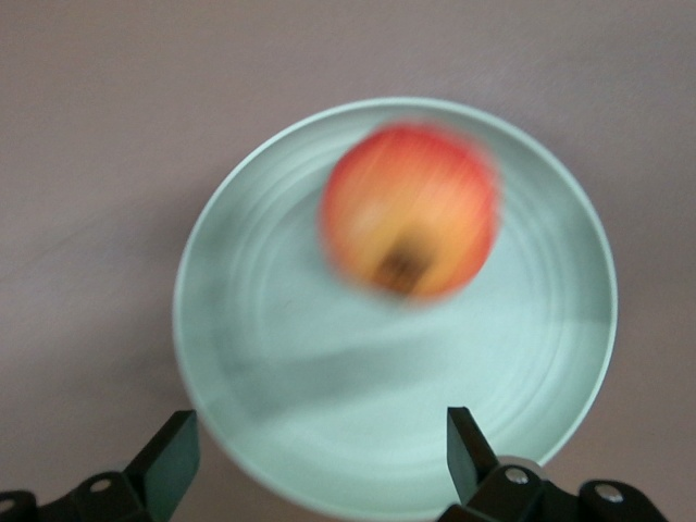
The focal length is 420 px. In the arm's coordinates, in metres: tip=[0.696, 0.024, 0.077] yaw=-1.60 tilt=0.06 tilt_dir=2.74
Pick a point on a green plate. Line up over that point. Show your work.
Green plate: pixel (322, 381)
Going straight down, the gripper lands at: (333, 343)
Gap right in the image ≈ -0.006 m
Gap up in the image ≈ -0.023 m
Image right, in the arm's axes = (cos(yaw), sin(yaw)) = (cos(-1.60), sin(-1.60)) = (-0.029, -1.000)
Image up, in the arm's axes = (-sin(yaw), cos(yaw)) = (1.000, -0.029)
Move = gap right × image right + gap up × image up = -0.006 × (-0.029, -1.000) + (-0.023) × (1.000, -0.029) = (-0.023, 0.007) m
Goal = tip + move = (0.696, 0.024) + (-0.023, 0.007) = (0.673, 0.031) m
Distance to move = √((-0.023)² + 0.007²) = 0.024 m
Lined up to begin with (within 0.02 m)? 0.024 ≥ 0.02, so no
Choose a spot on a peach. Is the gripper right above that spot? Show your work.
Peach: pixel (409, 203)
Going straight down, the gripper lands at: (333, 343)
Gap right in the image ≈ 0.034 m
Gap up in the image ≈ 0.081 m
Image right, in the arm's axes = (cos(yaw), sin(yaw)) = (cos(-1.60), sin(-1.60)) = (-0.029, -1.000)
Image up, in the arm's axes = (-sin(yaw), cos(yaw)) = (1.000, -0.029)
Move = gap right × image right + gap up × image up = 0.034 × (-0.029, -1.000) + 0.081 × (1.000, -0.029) = (0.080, -0.036) m
Goal = tip + move = (0.696, 0.024) + (0.080, -0.036) = (0.776, -0.012) m
Distance to move = √(0.080² + (-0.036)²) = 0.088 m
Lined up (within 0.02 m)? 0.088 ≥ 0.02, so no
